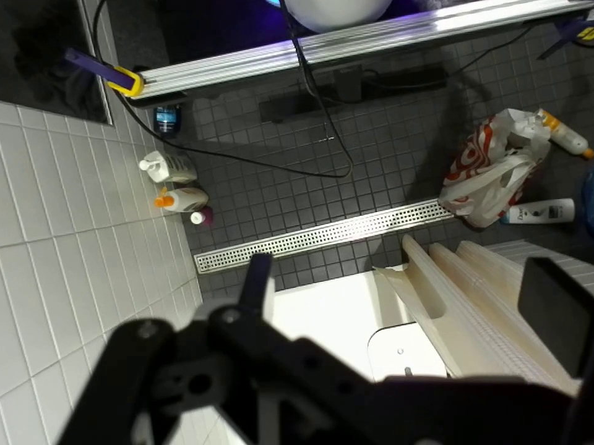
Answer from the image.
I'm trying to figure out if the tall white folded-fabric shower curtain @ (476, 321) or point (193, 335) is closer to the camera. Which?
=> Point (193, 335) is closer to the camera.
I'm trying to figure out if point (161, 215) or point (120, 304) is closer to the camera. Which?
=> Point (120, 304) is closer to the camera.
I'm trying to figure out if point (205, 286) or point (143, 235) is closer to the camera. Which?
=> Point (143, 235) is closer to the camera.
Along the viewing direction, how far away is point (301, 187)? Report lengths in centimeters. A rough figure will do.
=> Looks like 149 cm.
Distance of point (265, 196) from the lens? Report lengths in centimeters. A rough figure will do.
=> Looks like 150 cm.
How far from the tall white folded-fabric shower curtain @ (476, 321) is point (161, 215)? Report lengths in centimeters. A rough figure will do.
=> 100 cm or so.
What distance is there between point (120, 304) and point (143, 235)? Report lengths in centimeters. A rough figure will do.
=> They're about 25 cm apart.
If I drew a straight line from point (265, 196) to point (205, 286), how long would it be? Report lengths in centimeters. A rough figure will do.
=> Roughly 38 cm.
